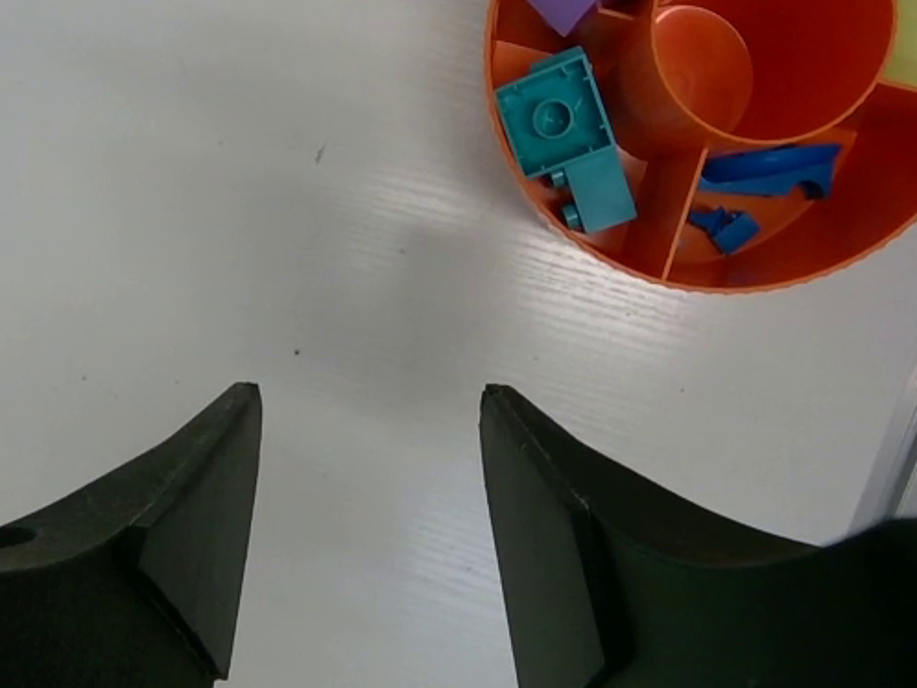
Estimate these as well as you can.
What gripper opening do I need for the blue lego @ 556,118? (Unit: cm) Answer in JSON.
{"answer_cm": 3.2}
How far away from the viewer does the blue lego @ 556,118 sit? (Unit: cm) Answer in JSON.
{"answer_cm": 24.2}
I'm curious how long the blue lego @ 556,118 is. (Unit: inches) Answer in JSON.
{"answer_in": 2.4}
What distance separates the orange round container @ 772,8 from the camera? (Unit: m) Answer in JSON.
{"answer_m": 0.238}
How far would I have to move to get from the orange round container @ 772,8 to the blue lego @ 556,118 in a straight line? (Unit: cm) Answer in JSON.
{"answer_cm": 8.0}
